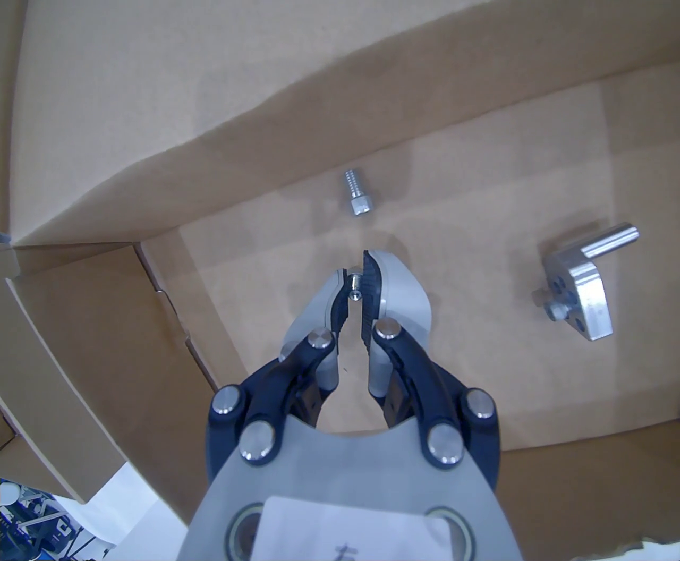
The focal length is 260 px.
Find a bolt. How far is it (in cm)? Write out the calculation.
Pixel: (358, 194)
Edge pixels: (352, 169), (363, 214)
Apparent span = √((363 − 352)² + (214 − 169)²) = 46 px
True span ≈ 2.2 cm
Distance = focal length × true span ÷ apparent span = 260 × 2.2 ÷ 46 = 12.4 cm
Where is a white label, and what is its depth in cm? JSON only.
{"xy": [343, 537], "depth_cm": 4.3}
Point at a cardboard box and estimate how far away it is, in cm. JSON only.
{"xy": [158, 79], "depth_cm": 6.9}
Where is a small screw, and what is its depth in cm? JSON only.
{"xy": [355, 292], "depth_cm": 12.0}
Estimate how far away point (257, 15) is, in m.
0.060
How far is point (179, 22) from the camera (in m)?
0.067
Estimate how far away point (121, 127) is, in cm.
7.3
